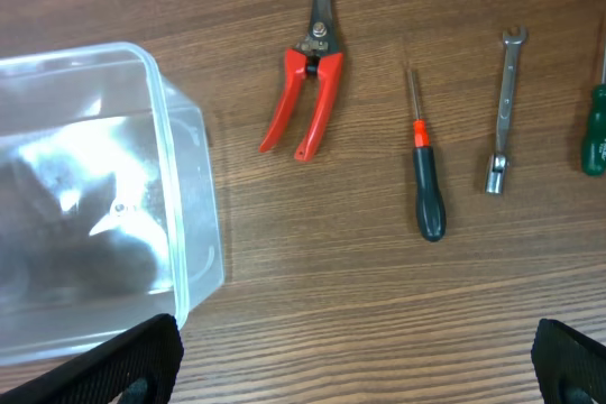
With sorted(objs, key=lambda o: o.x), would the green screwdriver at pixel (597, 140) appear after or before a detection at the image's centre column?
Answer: after
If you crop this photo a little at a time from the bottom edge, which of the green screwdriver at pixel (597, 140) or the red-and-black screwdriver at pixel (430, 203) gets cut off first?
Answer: the red-and-black screwdriver
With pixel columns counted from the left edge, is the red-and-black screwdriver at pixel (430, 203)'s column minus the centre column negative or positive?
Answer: positive
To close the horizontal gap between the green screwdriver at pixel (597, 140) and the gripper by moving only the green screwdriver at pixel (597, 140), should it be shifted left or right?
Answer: left
